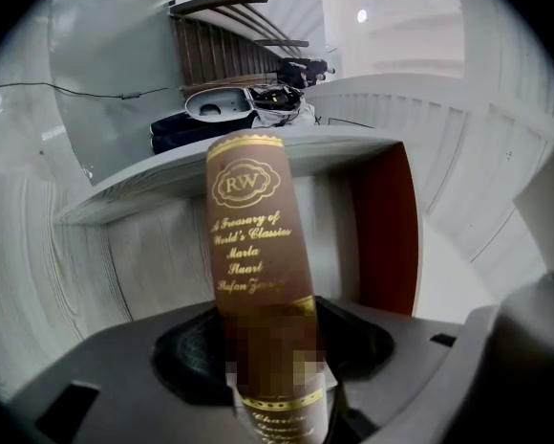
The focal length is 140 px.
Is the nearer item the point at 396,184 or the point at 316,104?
the point at 396,184

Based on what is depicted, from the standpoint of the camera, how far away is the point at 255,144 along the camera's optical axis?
0.083 metres

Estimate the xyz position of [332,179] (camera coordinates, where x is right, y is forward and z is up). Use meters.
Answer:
(0.106, 0.260, 0.081)

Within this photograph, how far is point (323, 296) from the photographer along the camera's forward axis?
0.855ft

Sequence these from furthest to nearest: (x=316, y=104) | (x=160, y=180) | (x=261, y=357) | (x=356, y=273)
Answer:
(x=316, y=104)
(x=356, y=273)
(x=160, y=180)
(x=261, y=357)

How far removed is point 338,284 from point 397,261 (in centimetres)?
12.6

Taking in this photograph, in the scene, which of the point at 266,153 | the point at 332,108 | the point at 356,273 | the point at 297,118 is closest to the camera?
the point at 266,153

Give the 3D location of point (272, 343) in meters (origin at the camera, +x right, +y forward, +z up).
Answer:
(-0.002, 0.060, -0.062)

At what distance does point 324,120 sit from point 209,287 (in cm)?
360.0

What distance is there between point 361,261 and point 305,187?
0.609 ft

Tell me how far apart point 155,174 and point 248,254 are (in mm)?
136

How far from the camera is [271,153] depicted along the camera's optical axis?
0.087m

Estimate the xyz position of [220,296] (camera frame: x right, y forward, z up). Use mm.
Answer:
(-32, 71, -41)

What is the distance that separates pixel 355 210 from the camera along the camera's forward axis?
10.34 inches

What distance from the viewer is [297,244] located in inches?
3.12

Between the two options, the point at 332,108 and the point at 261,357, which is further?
the point at 332,108

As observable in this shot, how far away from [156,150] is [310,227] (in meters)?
1.310

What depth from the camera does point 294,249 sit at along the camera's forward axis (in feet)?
0.254

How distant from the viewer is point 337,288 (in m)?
0.264

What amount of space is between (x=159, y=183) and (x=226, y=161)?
0.124m

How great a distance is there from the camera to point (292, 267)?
0.074 metres

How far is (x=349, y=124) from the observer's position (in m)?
1.689

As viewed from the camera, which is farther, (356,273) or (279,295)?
(356,273)
